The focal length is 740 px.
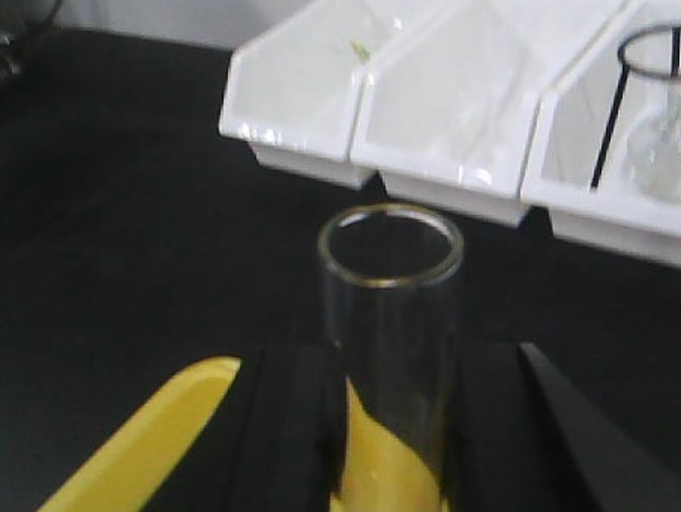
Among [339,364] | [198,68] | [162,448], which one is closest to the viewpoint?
[339,364]

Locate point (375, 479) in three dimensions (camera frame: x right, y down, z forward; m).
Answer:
(0.005, 0.030, 0.104)

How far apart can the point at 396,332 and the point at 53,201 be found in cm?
76.9

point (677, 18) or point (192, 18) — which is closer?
point (677, 18)

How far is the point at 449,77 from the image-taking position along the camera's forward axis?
2.258ft

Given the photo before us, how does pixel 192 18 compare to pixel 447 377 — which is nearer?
pixel 447 377

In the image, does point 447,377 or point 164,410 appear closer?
point 447,377

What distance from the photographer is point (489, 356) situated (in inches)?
4.47

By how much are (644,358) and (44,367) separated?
0.44 m

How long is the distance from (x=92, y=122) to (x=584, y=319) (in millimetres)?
665

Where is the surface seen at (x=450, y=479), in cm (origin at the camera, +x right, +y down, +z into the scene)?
(1.5, 3.0, 10.3)

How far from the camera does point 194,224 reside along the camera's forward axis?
0.70m

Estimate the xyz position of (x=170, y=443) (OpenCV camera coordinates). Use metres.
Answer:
(-0.109, 0.120, 0.500)

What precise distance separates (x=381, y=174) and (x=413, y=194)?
0.109 feet

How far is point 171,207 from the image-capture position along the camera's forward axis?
2.412ft

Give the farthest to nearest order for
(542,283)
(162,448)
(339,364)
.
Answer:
1. (542,283)
2. (162,448)
3. (339,364)

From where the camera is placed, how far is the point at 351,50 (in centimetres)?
80.7

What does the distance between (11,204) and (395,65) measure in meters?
0.45

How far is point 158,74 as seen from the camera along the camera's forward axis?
99.6cm

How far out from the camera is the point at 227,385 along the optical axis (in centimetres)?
50.5

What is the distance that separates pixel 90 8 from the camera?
1.14 metres

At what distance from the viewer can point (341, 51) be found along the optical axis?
795 millimetres
